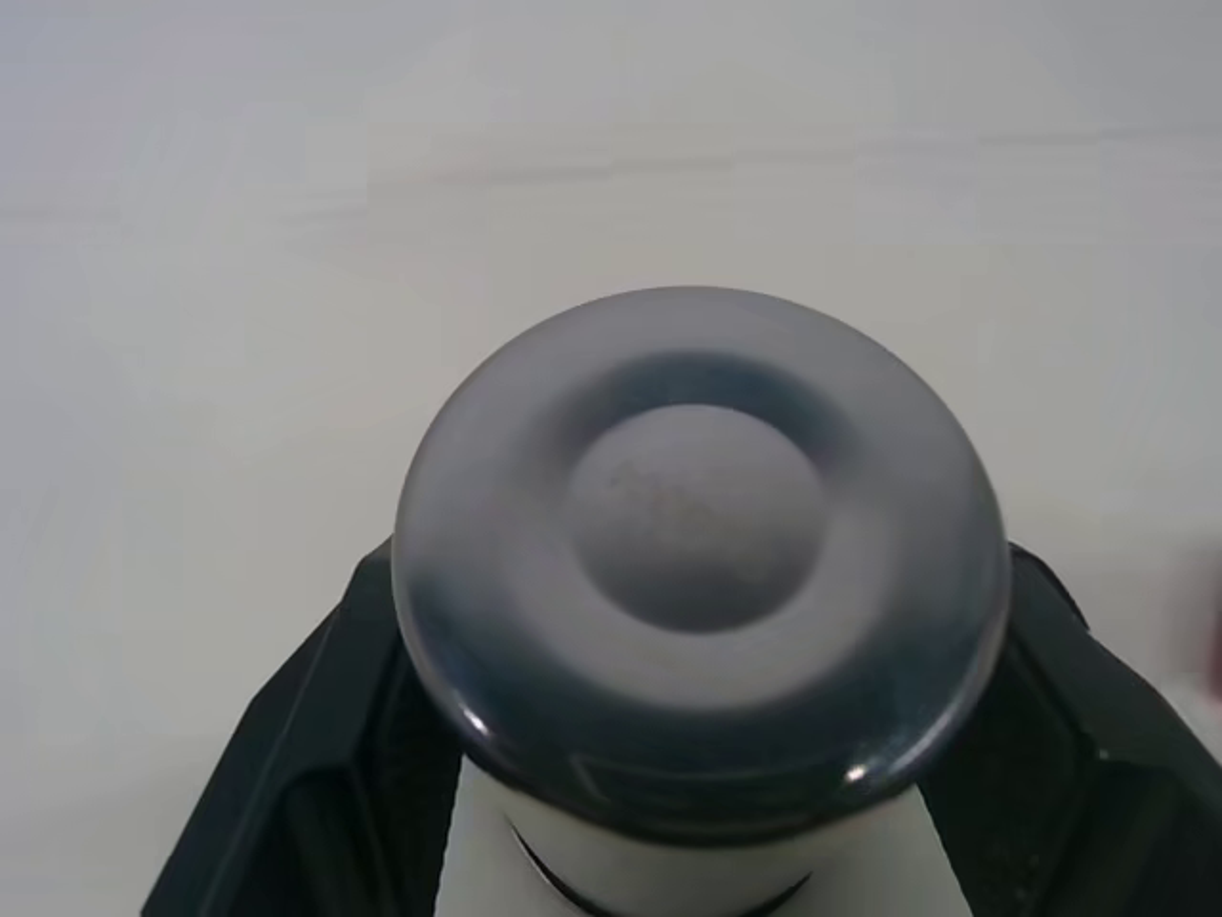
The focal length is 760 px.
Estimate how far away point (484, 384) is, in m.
0.068
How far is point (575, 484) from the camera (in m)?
0.063
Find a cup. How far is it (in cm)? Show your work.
Pixel: (701, 553)
Endpoints: (480, 767), (920, 380)
Size in pixels = sqrt((920 - 480)**2 + (767 - 380)**2) = 586 px
Actual size ~ 5.0 cm
Depth = focal length * actual size / size in pixels = 760 * 5.0 / 586 = 6.5 cm
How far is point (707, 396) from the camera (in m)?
0.066
